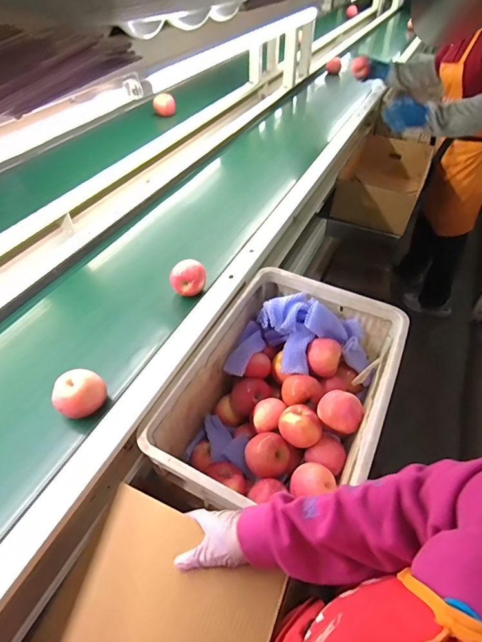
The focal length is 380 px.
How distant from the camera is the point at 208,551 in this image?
1.538ft

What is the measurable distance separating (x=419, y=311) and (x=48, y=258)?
5.529ft

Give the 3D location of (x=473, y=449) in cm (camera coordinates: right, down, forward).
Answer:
(107.4, 59.4, 174.4)

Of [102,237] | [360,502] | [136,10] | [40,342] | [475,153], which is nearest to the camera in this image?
[360,502]

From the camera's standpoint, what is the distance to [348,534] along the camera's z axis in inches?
15.27

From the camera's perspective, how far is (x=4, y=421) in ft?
2.360

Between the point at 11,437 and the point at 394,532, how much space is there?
2.265 feet

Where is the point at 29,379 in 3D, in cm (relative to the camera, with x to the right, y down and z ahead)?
(-42.0, 11.6, 74.8)

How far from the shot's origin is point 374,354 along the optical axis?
2.969 ft

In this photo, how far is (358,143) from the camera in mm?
1736

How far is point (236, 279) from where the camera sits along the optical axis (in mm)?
843

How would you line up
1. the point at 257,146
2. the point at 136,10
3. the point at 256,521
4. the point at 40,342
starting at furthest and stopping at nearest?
the point at 257,146 > the point at 40,342 > the point at 136,10 > the point at 256,521

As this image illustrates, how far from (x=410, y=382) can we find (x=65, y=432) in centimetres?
164.9

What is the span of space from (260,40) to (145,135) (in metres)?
0.723

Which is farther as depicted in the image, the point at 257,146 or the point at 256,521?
the point at 257,146

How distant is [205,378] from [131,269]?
420 millimetres

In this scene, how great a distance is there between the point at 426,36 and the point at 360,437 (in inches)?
74.88

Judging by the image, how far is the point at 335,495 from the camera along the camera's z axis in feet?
1.333

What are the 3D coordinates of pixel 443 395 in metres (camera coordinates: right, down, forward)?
(0.982, 0.365, 1.834)

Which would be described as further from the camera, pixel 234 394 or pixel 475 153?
pixel 475 153

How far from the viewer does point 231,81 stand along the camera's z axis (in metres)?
1.780

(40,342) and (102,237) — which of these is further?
(102,237)

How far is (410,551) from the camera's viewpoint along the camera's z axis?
349mm
